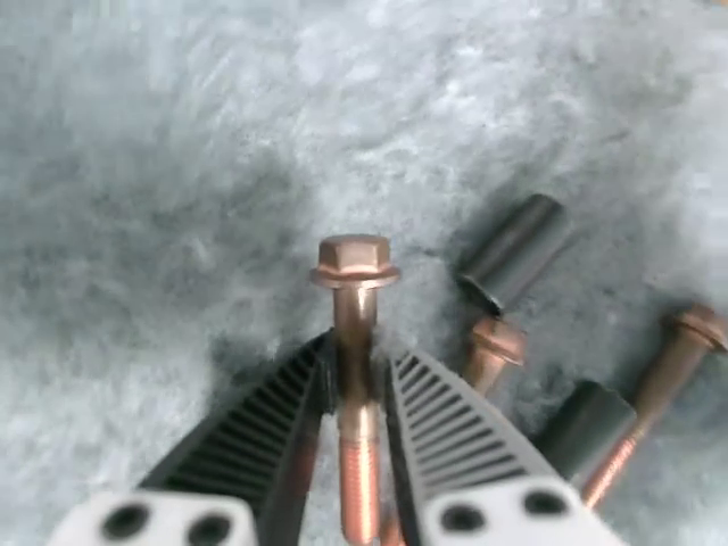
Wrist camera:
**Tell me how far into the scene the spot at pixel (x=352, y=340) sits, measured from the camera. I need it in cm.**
11.3cm

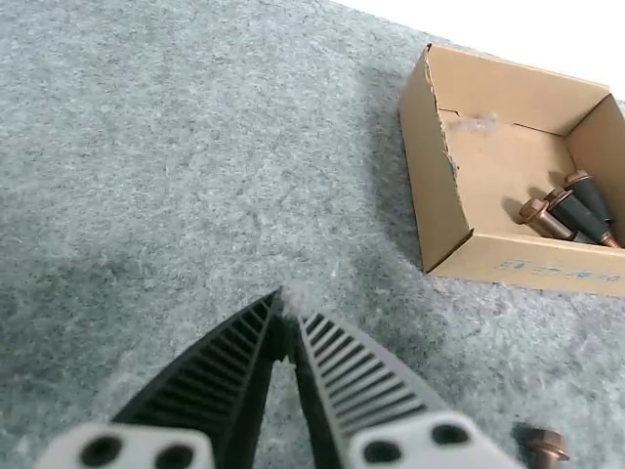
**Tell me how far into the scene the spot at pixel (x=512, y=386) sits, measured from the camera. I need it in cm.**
23.2cm

